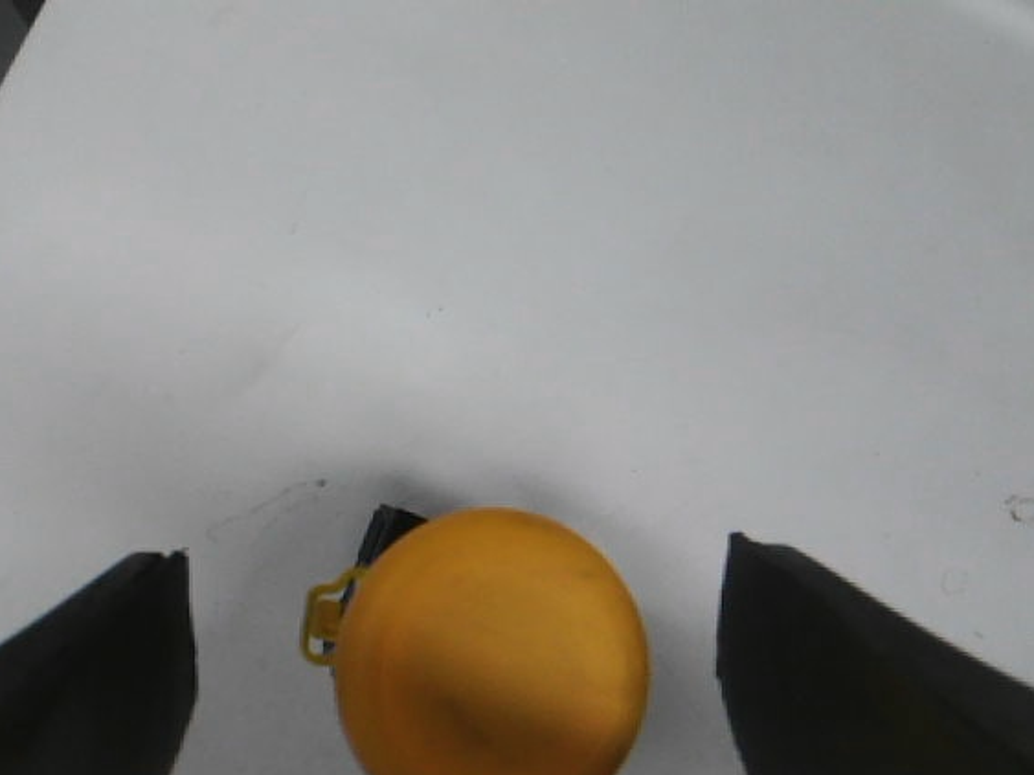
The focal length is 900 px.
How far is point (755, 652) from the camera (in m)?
0.110
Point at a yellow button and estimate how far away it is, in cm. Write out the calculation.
Position in the image: (493, 660)
Edges: (353, 602), (632, 742)
Apparent size = √((632 − 353)² + (742 − 602)²) = 312 px
Real size ≈ 3.8 cm
Depth = focal length × real size / apparent size = 900 × 3.8 / 312 = 11.0 cm
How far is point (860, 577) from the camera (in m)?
0.193
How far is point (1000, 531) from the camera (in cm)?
19.8
